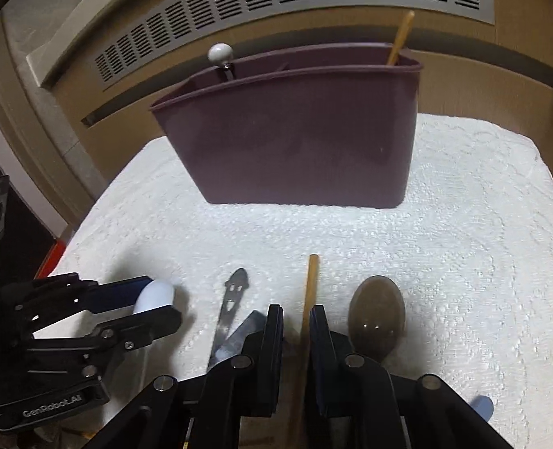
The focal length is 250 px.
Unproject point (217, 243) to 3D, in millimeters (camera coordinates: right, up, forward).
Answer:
(-46, -14, 194)

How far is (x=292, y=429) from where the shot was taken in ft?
0.315

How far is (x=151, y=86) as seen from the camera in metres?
0.333

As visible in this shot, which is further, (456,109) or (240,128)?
(456,109)

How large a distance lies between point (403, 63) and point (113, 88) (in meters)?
0.458

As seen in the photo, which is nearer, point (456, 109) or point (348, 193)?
point (348, 193)

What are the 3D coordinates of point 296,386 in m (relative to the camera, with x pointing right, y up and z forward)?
(0.009, -0.084, 0.112)

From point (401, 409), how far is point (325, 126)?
0.467 feet

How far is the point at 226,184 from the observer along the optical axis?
0.667ft

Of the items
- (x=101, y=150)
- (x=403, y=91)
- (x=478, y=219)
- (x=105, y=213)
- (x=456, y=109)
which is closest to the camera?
(x=403, y=91)

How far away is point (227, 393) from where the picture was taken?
0.060 m

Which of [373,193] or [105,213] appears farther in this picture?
[105,213]

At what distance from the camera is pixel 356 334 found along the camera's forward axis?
12.2cm

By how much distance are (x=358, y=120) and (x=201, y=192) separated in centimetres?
15.1

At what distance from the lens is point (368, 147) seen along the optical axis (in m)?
0.141

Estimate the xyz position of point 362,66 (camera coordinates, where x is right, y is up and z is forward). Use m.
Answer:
(0.041, 0.081, 0.104)

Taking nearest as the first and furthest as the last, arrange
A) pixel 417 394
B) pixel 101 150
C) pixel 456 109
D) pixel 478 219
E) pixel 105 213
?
pixel 417 394 < pixel 478 219 < pixel 456 109 < pixel 105 213 < pixel 101 150

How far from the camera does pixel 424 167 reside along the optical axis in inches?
7.53

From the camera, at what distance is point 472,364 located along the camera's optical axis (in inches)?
3.47

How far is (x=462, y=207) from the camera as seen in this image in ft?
0.508

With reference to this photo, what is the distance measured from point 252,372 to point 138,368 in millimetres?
124

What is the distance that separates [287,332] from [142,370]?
109 mm

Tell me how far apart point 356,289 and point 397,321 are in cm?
3.2
